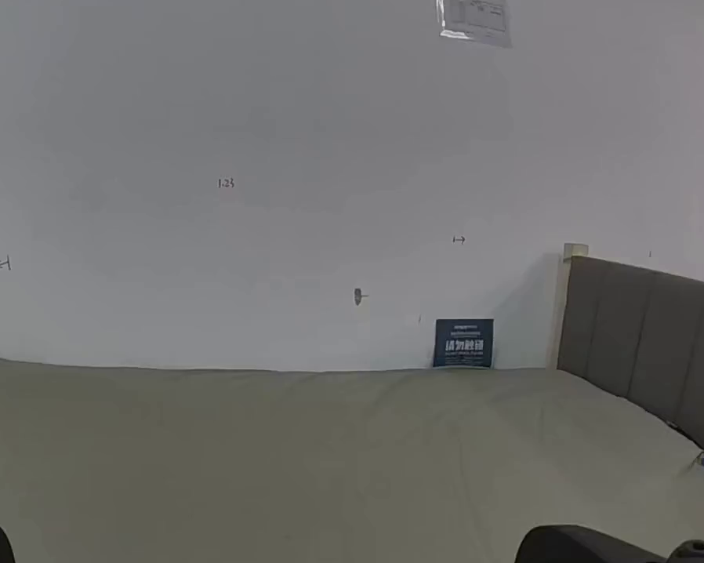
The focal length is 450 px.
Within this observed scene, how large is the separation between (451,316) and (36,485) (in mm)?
1036

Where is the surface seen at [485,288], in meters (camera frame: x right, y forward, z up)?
(0.371, 1.210, -0.018)

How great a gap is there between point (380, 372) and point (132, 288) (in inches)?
26.32

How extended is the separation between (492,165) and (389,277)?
42.1cm

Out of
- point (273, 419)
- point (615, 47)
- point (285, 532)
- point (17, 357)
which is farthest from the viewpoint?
point (615, 47)

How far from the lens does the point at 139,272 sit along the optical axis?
1.036 m

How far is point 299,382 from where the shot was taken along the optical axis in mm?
998

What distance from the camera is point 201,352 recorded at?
1.091m

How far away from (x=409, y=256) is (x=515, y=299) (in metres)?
0.344

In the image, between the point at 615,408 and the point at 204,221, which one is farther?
the point at 204,221

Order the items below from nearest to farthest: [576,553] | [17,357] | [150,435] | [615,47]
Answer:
[576,553]
[150,435]
[17,357]
[615,47]

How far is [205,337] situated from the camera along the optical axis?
3.569 ft

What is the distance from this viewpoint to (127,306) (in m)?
1.039

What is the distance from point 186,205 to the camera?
3.406 feet

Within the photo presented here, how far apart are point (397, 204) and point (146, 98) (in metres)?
0.693

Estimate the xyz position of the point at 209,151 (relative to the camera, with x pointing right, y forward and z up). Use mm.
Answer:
(-341, 1031, 325)

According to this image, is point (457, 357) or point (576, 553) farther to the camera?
point (457, 357)

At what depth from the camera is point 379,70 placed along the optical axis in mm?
1080

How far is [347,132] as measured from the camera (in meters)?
1.088

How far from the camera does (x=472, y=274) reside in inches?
47.16

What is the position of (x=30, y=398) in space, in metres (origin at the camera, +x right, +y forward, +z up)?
(-0.662, 0.736, -0.242)

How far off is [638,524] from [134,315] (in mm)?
1142

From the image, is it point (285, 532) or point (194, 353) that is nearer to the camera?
point (285, 532)
